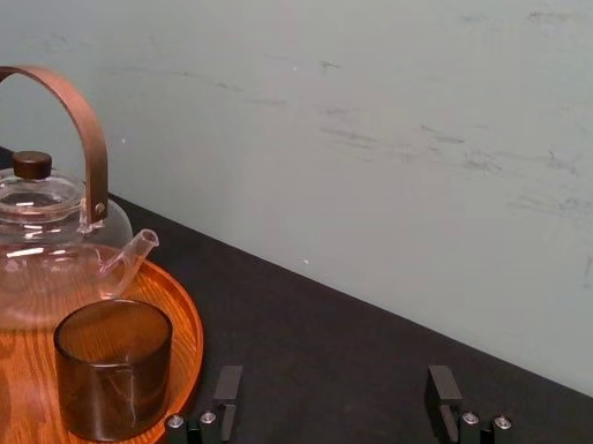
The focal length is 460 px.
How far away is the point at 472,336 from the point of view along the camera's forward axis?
1.386 feet

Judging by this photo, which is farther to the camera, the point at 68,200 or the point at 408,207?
the point at 408,207

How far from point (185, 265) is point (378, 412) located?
25.6 centimetres

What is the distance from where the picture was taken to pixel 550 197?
0.361m

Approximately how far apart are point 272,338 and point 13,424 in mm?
189

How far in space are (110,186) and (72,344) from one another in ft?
1.347

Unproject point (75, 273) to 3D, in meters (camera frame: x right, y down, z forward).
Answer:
(-0.162, 0.038, 0.340)

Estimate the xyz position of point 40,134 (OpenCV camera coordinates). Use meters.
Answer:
(-0.377, -0.129, 0.694)

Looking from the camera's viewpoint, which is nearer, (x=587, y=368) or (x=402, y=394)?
(x=402, y=394)

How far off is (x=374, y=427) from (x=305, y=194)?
249 millimetres

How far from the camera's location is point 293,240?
503 millimetres

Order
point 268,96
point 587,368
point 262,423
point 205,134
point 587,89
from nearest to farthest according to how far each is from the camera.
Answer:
point 262,423 < point 587,89 < point 587,368 < point 268,96 < point 205,134

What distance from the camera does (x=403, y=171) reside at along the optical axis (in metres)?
0.421

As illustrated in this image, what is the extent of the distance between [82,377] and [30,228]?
0.141 m

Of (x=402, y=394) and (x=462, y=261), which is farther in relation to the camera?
(x=462, y=261)

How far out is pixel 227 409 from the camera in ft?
0.531

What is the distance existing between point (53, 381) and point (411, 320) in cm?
31.4

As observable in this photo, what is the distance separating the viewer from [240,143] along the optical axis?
509mm

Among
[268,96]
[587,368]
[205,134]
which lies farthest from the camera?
[205,134]

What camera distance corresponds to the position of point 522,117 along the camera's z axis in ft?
1.178

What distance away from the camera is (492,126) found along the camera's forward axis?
0.372m

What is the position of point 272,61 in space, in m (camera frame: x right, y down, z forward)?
(-0.023, -0.161, 0.464)

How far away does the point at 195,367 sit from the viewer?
1.042 ft
